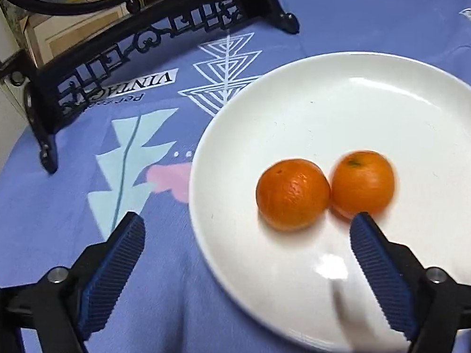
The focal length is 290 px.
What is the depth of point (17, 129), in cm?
102.9
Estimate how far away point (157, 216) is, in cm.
22.3
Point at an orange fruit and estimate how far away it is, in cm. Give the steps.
Pixel: (293, 190)
Edge pixels: (259, 210), (325, 177)
Size in the image = √((325 - 259)² + (210 - 177)²) = 74 px
Actual size ≈ 4.4 cm
Distance = focal length · actual size / size in the image = 290 · 4.4 / 74 = 17.2 cm
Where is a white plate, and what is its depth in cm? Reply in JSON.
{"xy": [461, 207], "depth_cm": 16.3}
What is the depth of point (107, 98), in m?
0.369
